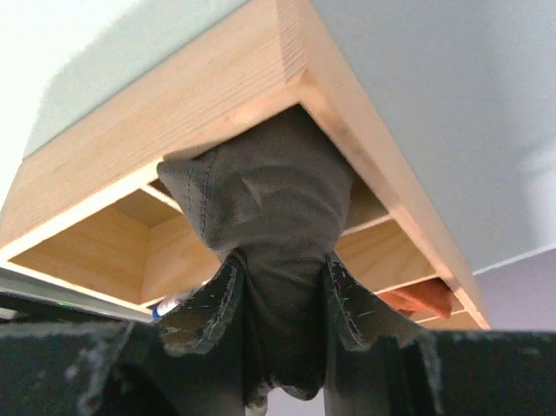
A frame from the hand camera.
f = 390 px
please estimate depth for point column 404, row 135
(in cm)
approximately 19.8 centimetres
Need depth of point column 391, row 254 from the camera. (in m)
approximately 0.229 metres
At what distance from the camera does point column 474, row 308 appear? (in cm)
approximately 25.8 centimetres
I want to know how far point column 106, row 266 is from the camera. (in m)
approximately 0.209 metres
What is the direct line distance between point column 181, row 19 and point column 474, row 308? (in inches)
approximately 9.6 inches
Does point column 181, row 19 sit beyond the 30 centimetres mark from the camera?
no
